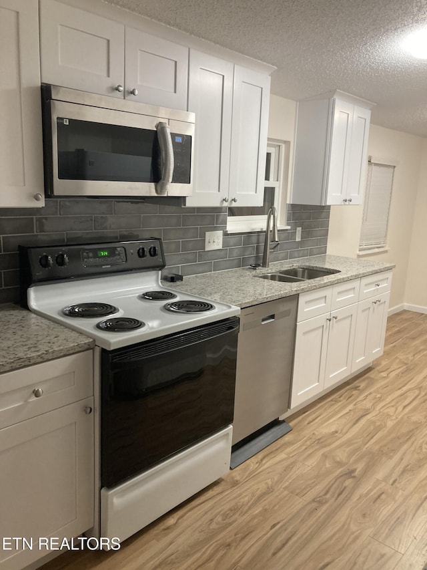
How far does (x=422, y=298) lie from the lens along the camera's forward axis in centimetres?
582

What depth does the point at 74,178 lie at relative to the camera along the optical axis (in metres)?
1.85

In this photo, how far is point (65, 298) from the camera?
2.15 m

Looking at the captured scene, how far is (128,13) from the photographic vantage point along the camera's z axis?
195cm

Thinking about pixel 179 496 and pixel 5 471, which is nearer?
pixel 5 471

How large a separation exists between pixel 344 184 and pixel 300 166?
1.29 ft

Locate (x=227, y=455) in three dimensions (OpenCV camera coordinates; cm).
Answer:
(7, 87, 230)

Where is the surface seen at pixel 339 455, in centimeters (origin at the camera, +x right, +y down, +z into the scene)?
(73, 99, 263)

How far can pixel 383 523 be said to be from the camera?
209 cm

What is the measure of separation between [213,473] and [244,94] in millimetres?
2086

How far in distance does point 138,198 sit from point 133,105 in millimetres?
478

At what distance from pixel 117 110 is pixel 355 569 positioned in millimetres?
2146

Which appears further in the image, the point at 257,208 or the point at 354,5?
the point at 257,208

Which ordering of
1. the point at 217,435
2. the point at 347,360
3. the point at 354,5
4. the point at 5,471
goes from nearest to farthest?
1. the point at 5,471
2. the point at 354,5
3. the point at 217,435
4. the point at 347,360

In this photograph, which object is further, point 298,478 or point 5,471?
point 298,478

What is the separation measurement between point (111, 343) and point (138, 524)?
84 centimetres

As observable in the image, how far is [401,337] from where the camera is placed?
4801 mm

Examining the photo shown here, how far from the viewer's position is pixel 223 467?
2.29 m

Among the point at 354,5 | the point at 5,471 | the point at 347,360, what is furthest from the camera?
the point at 347,360

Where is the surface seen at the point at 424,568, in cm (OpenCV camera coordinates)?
(86, 115, 183)

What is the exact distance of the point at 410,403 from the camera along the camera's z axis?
3303 mm

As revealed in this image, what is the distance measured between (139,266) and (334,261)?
198cm

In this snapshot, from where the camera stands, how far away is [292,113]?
358cm
